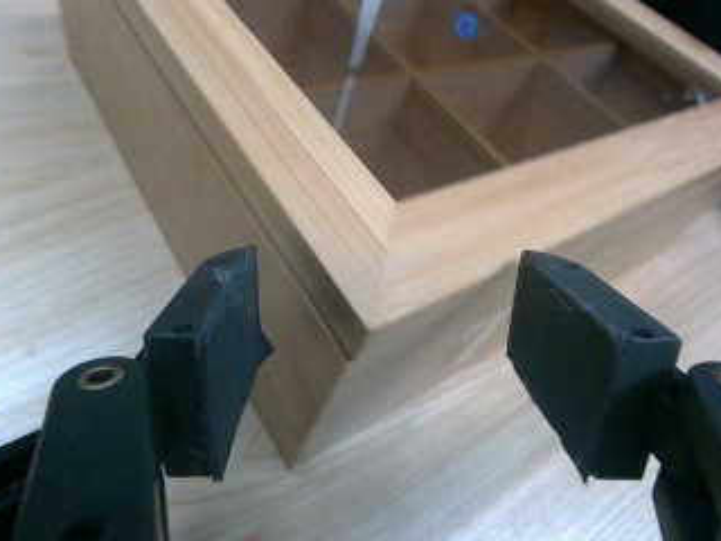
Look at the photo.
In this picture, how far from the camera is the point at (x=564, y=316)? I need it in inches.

3.2 inches.

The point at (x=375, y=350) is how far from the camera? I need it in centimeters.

9.0 centimeters.

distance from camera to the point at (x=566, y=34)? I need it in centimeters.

22.9 centimeters.

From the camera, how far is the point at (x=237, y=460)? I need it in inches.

5.7 inches.

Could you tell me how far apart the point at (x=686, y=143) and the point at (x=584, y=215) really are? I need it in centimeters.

7.5 centimeters.

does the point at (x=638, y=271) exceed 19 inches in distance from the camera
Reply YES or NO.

NO.

